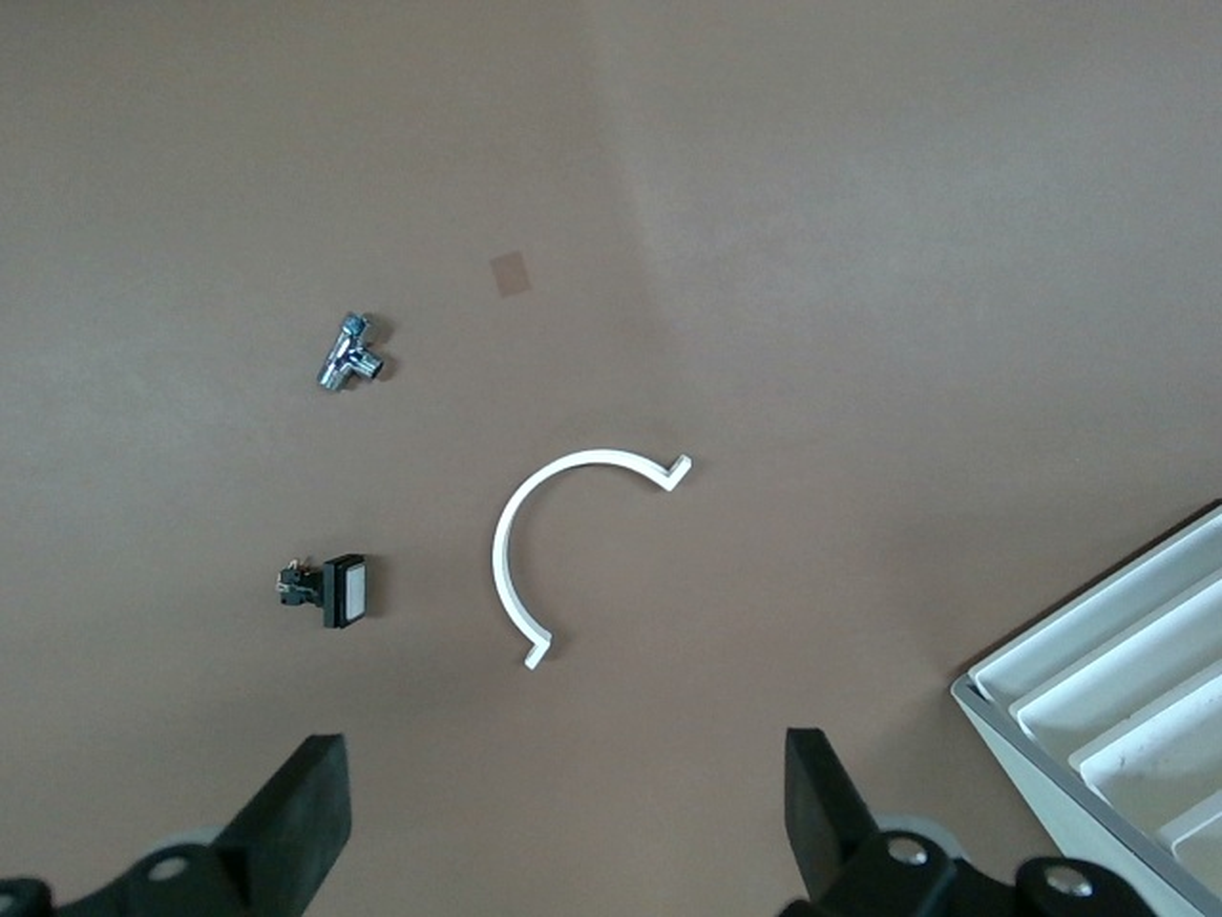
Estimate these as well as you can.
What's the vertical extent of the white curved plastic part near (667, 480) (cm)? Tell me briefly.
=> It's 2.3 centimeters tall.
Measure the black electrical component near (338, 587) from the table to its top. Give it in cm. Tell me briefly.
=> It's 3.1 centimeters tall.
